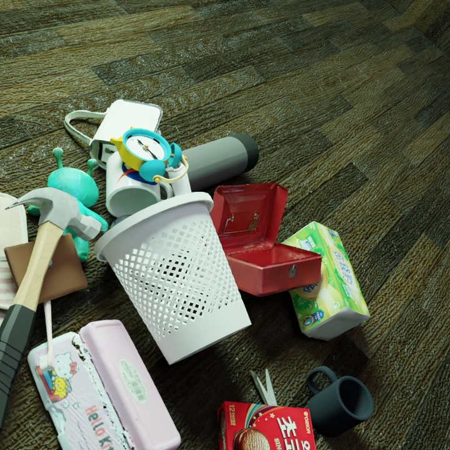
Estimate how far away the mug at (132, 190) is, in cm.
99.2
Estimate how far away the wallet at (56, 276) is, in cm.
80.9
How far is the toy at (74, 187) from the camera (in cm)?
91.5
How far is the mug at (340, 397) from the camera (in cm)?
91.5
